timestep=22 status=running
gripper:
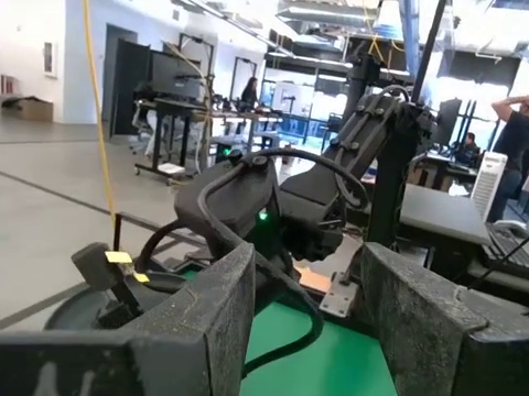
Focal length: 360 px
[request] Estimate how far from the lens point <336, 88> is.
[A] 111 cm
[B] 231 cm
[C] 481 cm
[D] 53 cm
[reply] C
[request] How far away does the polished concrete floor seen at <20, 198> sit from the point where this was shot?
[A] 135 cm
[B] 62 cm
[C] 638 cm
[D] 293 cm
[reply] D
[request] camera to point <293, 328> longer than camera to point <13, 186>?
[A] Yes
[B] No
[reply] B
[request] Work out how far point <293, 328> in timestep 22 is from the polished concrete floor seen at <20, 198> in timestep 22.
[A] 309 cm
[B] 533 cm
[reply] A
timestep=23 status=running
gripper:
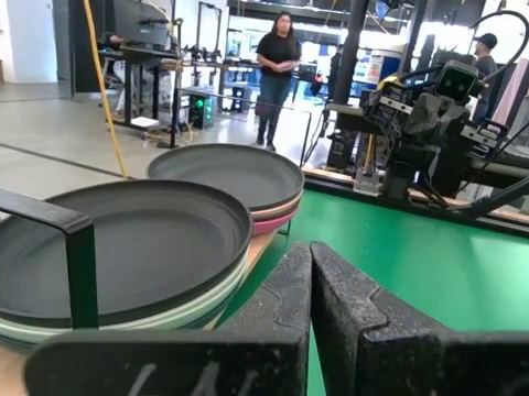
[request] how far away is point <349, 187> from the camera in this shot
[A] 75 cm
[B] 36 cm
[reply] A
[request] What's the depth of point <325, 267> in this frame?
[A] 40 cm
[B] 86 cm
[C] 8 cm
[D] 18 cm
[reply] C
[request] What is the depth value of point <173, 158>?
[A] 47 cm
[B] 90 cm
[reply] A
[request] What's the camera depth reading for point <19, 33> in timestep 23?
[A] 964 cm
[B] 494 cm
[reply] B
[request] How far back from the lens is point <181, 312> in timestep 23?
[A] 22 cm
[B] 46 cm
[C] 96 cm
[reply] A
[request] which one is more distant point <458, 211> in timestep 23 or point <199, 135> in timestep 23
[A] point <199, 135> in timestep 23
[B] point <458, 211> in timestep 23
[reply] A
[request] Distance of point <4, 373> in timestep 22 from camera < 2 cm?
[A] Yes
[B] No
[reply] B
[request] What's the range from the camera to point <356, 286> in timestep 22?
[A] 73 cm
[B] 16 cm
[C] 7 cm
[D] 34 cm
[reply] A
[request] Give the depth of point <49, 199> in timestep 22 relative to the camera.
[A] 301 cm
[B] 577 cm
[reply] A
